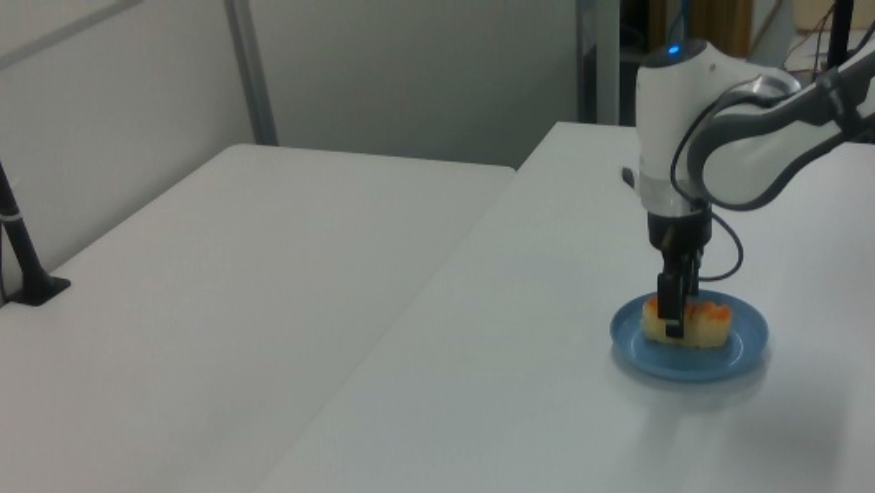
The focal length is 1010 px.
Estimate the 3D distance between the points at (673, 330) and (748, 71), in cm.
32.0
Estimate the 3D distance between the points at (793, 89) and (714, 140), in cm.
13.4
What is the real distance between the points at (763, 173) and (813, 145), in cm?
5.2
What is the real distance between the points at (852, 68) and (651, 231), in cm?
32.2
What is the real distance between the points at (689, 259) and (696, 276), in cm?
8.2
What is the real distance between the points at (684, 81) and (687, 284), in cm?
25.6
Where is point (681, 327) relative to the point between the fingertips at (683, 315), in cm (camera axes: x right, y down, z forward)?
-1.1, 1.8, -4.9
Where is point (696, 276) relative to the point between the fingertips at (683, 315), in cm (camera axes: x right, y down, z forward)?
1.8, -5.1, 0.7
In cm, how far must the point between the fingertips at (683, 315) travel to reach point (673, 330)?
5.9
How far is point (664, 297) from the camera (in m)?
1.185
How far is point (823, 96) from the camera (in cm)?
93.0
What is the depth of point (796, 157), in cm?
96.8
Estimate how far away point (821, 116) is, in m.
0.938
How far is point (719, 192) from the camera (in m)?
1.004
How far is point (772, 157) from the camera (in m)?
0.969
